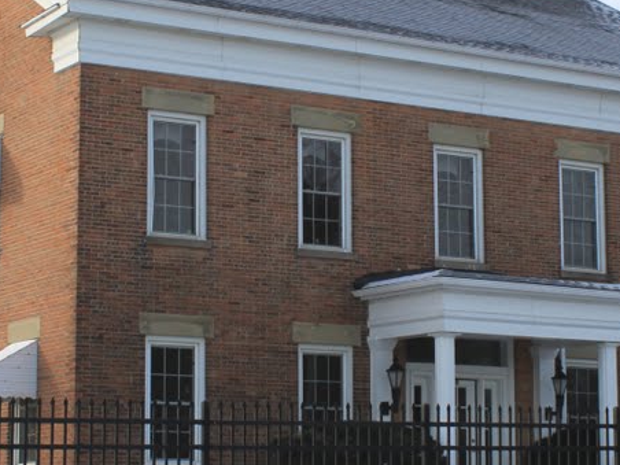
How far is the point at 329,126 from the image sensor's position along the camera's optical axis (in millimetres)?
25828

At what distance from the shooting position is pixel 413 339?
26.5m

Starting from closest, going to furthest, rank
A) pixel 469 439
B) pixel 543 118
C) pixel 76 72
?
pixel 469 439 → pixel 76 72 → pixel 543 118

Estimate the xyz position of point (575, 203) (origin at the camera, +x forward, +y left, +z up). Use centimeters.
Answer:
(2859, -454, 49)

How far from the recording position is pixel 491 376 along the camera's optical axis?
27155mm

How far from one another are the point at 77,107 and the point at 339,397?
6038mm

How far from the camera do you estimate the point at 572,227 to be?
28.5m

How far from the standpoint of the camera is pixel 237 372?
24617 mm

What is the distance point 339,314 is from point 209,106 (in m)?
3.82

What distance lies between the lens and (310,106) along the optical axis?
25.7 metres

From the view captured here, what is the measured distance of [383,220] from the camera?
26.3m

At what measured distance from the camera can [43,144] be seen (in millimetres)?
24686

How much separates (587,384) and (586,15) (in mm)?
8901

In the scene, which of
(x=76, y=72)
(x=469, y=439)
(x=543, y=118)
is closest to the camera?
(x=469, y=439)

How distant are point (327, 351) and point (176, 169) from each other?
368 cm

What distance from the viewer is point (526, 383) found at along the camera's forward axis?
89.6ft

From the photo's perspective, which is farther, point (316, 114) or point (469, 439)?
point (316, 114)

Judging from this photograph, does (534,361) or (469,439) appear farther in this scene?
(534,361)

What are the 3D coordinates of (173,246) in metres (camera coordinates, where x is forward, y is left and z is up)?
(24.26, 1.99, -0.20)

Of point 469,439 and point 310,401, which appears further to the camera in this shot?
point 310,401

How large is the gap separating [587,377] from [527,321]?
3.73m

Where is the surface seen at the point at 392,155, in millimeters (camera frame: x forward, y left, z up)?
(26456, -1315, 1218)

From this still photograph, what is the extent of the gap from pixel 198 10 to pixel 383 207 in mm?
4509
